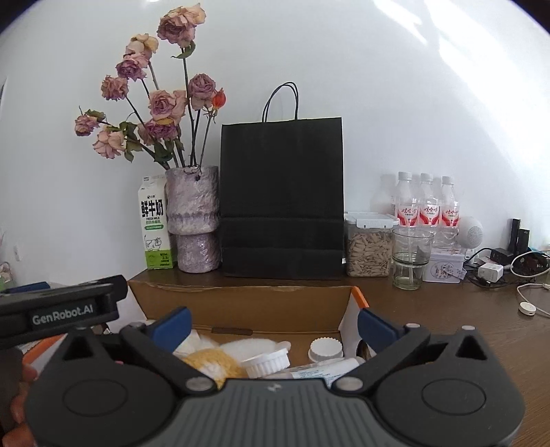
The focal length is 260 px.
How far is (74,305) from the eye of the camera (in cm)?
10.9

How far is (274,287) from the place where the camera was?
318mm

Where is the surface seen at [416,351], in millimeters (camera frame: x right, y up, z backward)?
(47, -34, -71)

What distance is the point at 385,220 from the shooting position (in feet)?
1.547

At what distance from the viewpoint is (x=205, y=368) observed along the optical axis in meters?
0.187

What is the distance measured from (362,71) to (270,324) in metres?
0.594

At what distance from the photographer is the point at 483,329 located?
279 mm

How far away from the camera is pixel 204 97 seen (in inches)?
15.76

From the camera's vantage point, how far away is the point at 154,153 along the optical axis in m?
0.494

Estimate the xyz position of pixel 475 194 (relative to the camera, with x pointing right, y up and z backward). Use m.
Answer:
(0.534, 0.143, -0.515)

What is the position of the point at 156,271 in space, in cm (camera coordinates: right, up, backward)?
(-29.3, -5.8, -58.0)

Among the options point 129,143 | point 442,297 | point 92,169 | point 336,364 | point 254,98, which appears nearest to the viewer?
point 336,364

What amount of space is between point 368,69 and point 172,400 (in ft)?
2.252

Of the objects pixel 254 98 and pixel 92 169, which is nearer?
pixel 254 98

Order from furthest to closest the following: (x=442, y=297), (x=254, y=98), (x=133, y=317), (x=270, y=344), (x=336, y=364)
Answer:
(x=254, y=98) > (x=442, y=297) > (x=133, y=317) > (x=270, y=344) > (x=336, y=364)

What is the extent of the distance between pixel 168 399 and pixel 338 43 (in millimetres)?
713

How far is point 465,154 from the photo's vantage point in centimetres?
49.4

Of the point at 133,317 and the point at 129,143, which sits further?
the point at 129,143

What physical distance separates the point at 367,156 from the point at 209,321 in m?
0.487

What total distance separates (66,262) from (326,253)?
3.260ft

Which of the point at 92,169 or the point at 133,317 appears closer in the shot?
the point at 133,317

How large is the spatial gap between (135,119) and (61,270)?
0.719m

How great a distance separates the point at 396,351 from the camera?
6.9cm
